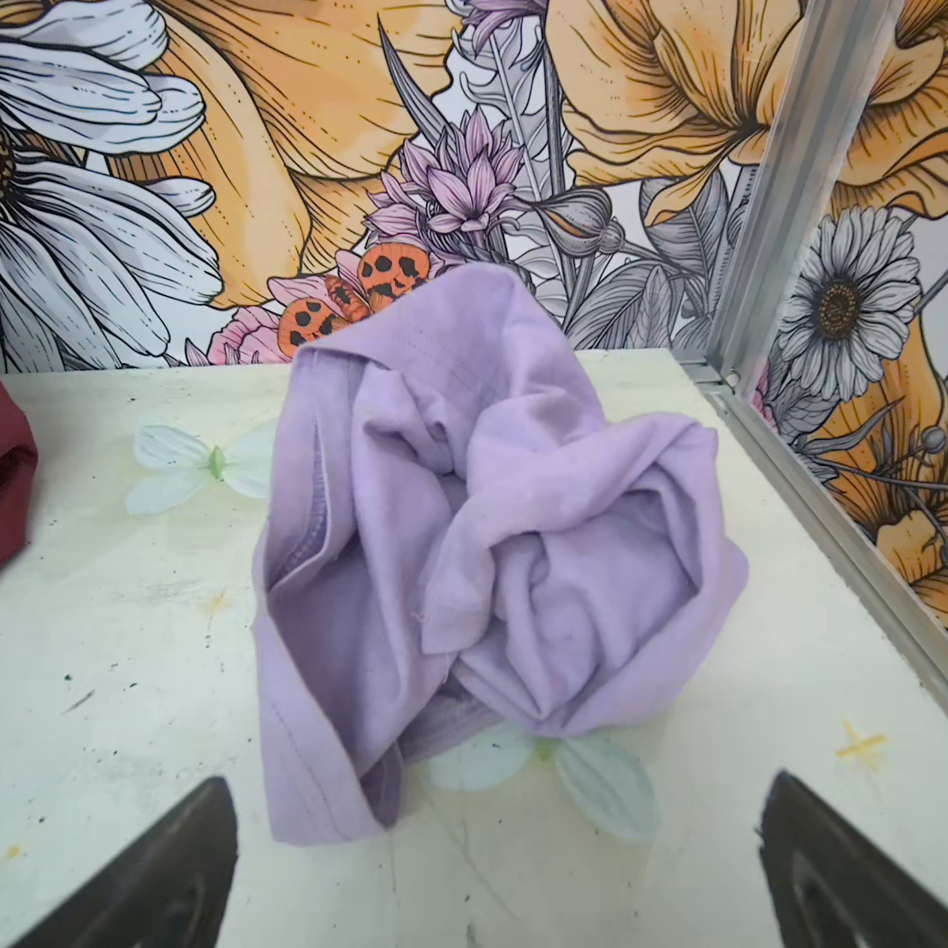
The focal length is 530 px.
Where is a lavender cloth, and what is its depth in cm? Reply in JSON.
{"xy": [494, 558], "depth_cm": 16.8}
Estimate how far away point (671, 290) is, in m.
0.45
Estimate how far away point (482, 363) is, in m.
0.22
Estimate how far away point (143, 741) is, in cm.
20.1
